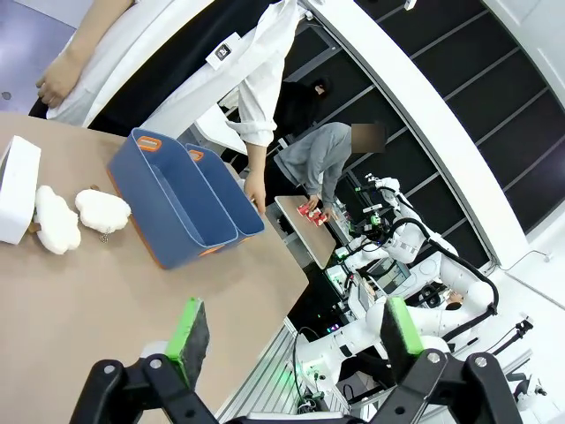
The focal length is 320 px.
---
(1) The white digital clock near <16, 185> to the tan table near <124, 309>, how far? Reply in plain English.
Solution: The distance separating the white digital clock near <16, 185> and the tan table near <124, 309> is roughly 0.23 meters.
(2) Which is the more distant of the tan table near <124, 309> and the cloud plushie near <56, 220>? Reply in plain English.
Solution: Between the tan table near <124, 309> and the cloud plushie near <56, 220>, the more distant from the lens is the tan table.
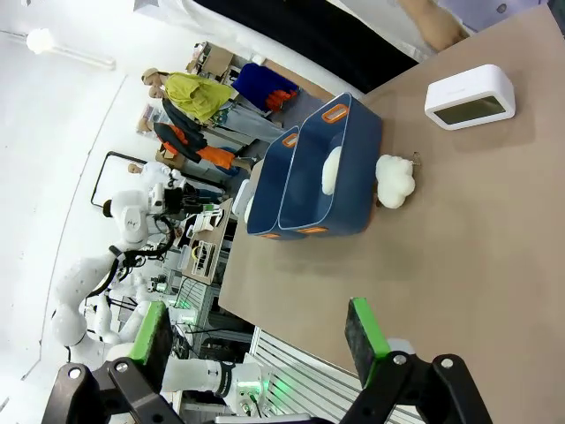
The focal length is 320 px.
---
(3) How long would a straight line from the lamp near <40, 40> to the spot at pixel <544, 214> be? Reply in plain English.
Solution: The distance from the lamp near <40, 40> to the spot at pixel <544, 214> is 5.70 meters.
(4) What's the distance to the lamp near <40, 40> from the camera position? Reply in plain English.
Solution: From the viewpoint of this photo, the lamp near <40, 40> is 3.30 meters away.
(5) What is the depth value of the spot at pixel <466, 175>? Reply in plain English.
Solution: From the viewpoint of this photo, the spot at pixel <466, 175> is 0.41 meters away.
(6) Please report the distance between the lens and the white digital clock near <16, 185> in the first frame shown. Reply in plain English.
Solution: The white digital clock near <16, 185> in the first frame shown sits 0.27 meters from the camera.
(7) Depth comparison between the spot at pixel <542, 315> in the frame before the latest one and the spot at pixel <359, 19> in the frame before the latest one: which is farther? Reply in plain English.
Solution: Looking at the spot at pixel <542, 315> in the frame before the latest one and the spot at pixel <359, 19> in the frame before the latest one, the one further back is the spot at pixel <359, 19> in the frame before the latest one.
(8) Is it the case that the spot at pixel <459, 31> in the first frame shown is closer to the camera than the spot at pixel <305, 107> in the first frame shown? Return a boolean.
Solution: false
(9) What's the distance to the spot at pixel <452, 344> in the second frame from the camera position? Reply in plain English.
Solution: Relative to the camera, the spot at pixel <452, 344> in the second frame sits at a depth of 0.35 meters.
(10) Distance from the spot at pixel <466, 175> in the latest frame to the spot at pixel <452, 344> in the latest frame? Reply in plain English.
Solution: Measured in 3D, the distance from the spot at pixel <452, 344> in the latest frame to the spot at pixel <466, 175> in the latest frame is 0.24 meters.
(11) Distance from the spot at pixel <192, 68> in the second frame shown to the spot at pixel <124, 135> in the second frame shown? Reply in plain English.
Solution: Going straight from the spot at pixel <124, 135> in the second frame shown to the spot at pixel <192, 68> in the second frame shown covers 1.80 meters.
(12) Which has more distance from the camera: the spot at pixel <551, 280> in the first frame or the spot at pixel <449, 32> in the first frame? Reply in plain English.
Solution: Of the spot at pixel <449, 32> in the first frame and the spot at pixel <551, 280> in the first frame, the more distant from the viewpoint is the spot at pixel <449, 32> in the first frame.
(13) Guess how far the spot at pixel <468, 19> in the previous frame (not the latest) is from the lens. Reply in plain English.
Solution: The estimated depth of the spot at pixel <468, 19> in the previous frame (not the latest) from the camera is 3.59 meters.
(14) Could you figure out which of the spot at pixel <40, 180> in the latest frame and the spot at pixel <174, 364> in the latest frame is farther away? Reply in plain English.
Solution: Looking at the spot at pixel <40, 180> in the latest frame and the spot at pixel <174, 364> in the latest frame, the one further back is the spot at pixel <40, 180> in the latest frame.
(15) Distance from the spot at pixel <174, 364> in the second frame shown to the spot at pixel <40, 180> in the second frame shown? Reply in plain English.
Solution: The distance from the spot at pixel <40, 180> in the second frame shown to the spot at pixel <174, 364> in the second frame shown is 4.42 meters.
